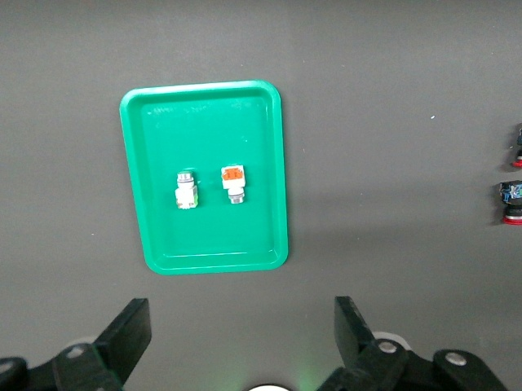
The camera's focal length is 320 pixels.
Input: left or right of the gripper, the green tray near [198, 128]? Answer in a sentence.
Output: The green tray near [198, 128] is positioned to the gripper's left.
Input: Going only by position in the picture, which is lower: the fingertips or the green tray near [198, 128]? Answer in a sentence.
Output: The fingertips are lower in the picture.
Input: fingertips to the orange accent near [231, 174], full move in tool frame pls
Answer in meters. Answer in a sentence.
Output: The gripper should go 0.045 meters to the left, 0.070 meters up and 0.382 meters forward.
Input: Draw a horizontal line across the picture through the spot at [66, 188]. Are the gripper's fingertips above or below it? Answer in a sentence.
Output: The gripper's fingertips appear below the spot at [66, 188] in the picture.
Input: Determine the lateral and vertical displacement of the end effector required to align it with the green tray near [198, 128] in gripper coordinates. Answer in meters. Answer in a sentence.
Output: It's 0.103 meters to the left and 0.151 meters up in the gripper's frame.
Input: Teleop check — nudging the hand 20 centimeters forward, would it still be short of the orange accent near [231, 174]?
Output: yes
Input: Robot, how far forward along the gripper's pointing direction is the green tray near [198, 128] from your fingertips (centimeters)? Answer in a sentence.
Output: The approach depth from the fingertips to the green tray near [198, 128] is about 39.8 centimeters.
